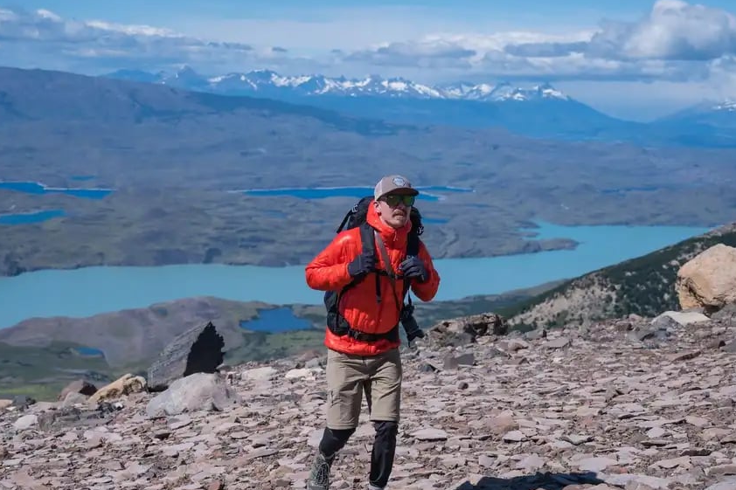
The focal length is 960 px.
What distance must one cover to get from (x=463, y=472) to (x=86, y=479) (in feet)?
15.0

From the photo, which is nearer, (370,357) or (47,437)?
(370,357)

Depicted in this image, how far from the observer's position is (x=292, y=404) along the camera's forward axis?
14.6 m

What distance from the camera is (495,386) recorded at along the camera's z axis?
1482 centimetres

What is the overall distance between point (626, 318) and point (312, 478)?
46.7 ft

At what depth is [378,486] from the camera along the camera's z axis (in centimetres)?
852

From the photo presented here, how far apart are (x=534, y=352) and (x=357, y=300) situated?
33.0ft

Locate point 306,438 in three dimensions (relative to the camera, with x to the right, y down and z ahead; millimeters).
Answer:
(-774, 2438, 12065)

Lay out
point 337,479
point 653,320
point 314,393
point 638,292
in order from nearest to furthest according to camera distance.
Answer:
1. point 337,479
2. point 314,393
3. point 653,320
4. point 638,292

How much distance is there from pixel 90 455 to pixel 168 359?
6.37 m

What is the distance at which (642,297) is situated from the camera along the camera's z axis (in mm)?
56878

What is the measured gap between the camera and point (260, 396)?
51.7 ft

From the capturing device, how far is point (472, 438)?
37.2 ft

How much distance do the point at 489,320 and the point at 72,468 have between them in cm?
1142

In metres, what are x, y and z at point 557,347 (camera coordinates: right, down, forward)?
(3.55, 1.92, 17.99)

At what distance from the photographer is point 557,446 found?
34.5 feet

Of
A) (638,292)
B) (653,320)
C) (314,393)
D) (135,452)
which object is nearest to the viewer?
(135,452)

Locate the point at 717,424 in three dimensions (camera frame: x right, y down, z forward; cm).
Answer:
(397, 205, 1087)

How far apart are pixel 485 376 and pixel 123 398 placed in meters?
6.80

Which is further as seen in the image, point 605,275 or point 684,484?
point 605,275

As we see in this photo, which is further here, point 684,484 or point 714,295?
point 714,295

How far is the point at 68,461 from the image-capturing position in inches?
498

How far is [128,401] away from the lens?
1724 centimetres
